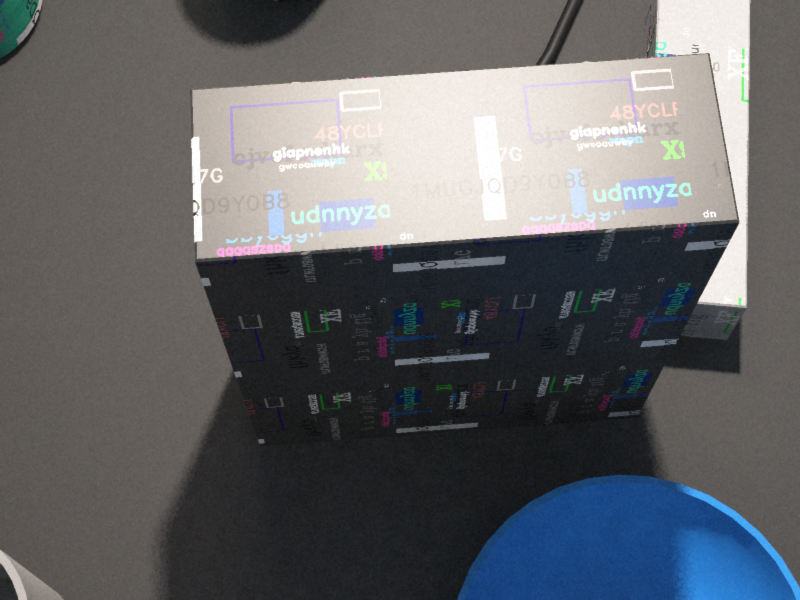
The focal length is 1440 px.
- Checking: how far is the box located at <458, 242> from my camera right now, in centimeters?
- 44.2 centimetres
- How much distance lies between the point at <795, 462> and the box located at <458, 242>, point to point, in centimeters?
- 26.4 centimetres
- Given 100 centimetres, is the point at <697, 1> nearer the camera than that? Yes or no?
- yes
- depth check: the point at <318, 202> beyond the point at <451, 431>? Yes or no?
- no
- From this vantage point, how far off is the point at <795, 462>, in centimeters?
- 63.6 centimetres
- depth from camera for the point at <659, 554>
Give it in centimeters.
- 60.9 centimetres
